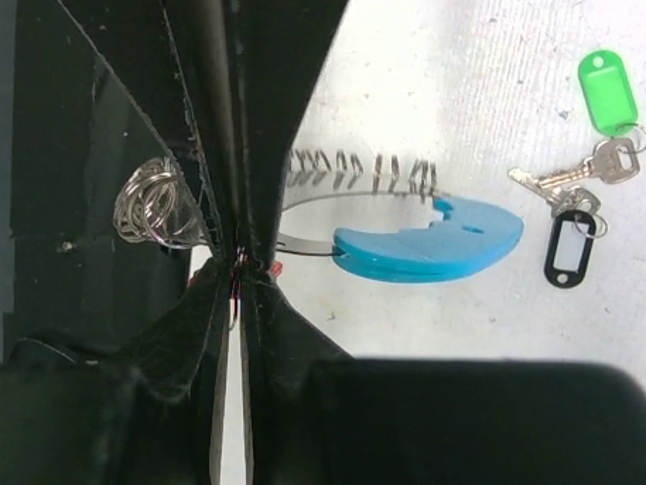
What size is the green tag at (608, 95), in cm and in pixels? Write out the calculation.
Physical size ~ 5.0 cm
Endpoints: (595, 51), (620, 135)
Size in the image = sqrt((620 - 595)**2 + (135 - 51)**2) = 88 px
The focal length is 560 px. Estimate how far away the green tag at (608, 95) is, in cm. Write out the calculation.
Depth = focal length * physical size / size in the image = 560 * 5.0 / 88 = 31.8 cm
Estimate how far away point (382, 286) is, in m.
0.369
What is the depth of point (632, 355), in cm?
33.0
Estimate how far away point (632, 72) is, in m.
0.308
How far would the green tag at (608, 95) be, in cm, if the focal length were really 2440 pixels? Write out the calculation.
Depth = focal length * physical size / size in the image = 2440 * 5.0 / 88 = 138.6 cm
